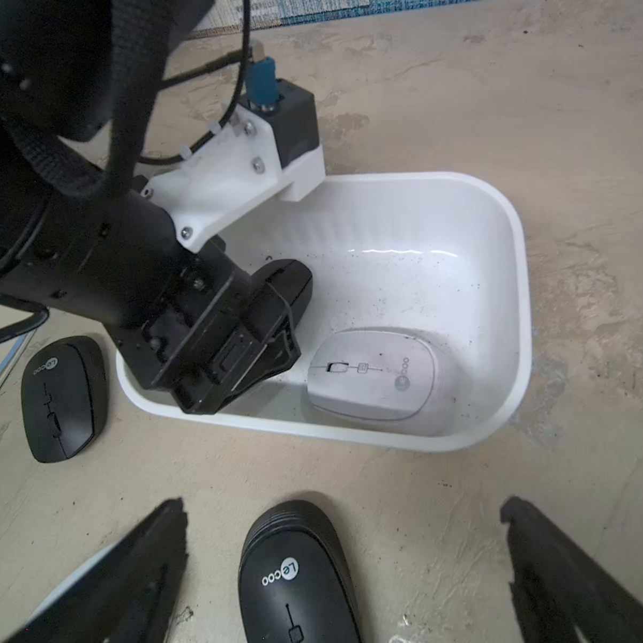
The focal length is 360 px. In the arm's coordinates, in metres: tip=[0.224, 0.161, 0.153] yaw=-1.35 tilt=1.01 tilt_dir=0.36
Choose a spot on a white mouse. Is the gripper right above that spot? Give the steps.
White mouse: at (373, 379)
Going straight down, the gripper lands at: (394, 538)
Gap right in the image ≈ -0.006 m
Gap up in the image ≈ 0.079 m
Image right, in the arm's axes = (cos(yaw), sin(yaw)) = (cos(-1.35), sin(-1.35)) = (0.219, -0.976)
Image up, in the arm's axes = (-sin(yaw), cos(yaw)) = (0.976, 0.219)
Move = gap right × image right + gap up × image up = -0.006 × (0.219, -0.976) + 0.079 × (0.976, 0.219) = (0.076, 0.023) m
New position = tip + move = (0.224, 0.161) + (0.076, 0.023) = (0.300, 0.184) m
Length of the move = √(0.076² + 0.023²) = 0.079 m
Lined up (within 0.02 m)? 0.079 ≥ 0.02, so no
